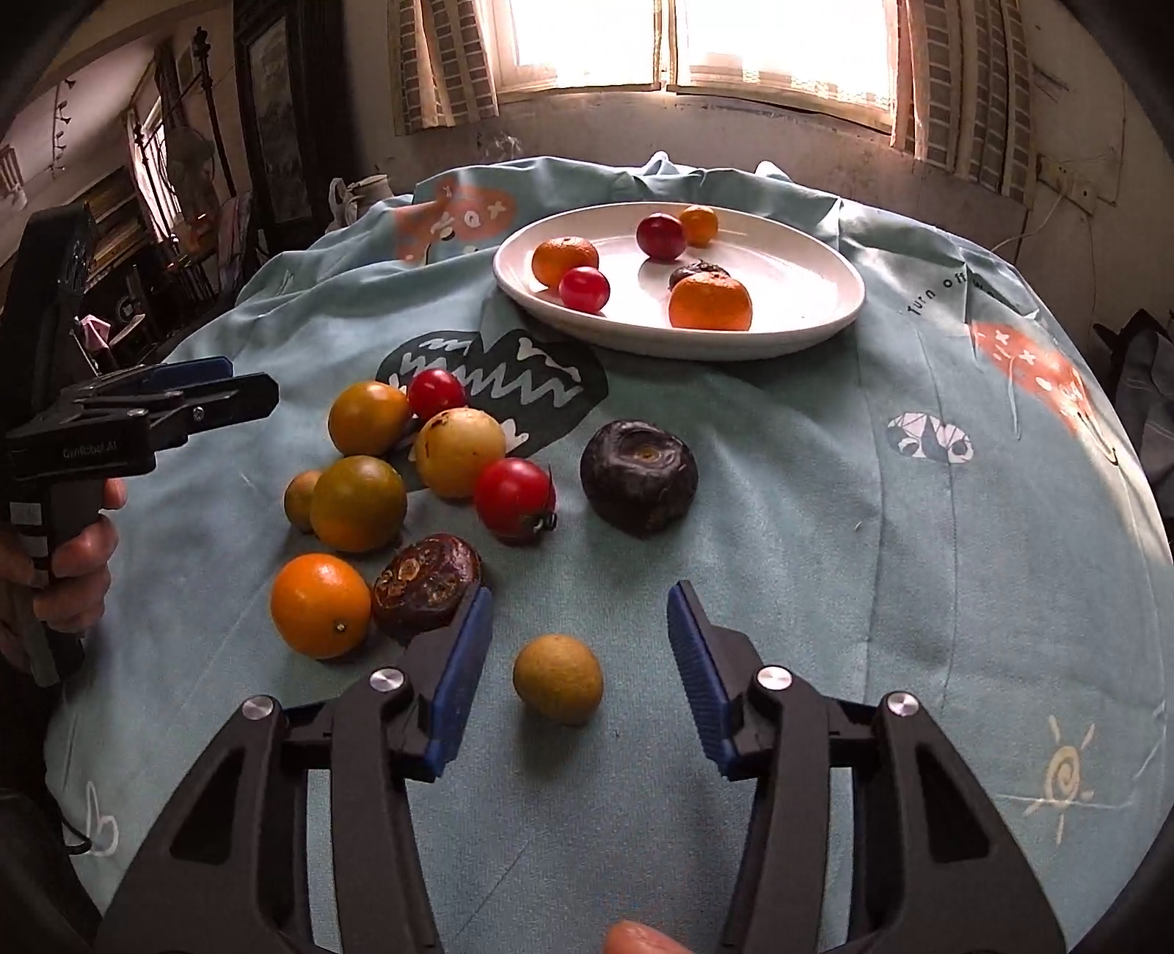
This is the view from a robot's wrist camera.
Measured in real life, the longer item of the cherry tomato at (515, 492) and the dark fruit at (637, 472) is the dark fruit.
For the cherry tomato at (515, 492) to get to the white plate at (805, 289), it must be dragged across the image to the right.
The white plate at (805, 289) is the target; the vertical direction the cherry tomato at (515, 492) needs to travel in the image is up.
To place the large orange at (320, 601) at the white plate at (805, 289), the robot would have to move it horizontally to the right in the image.
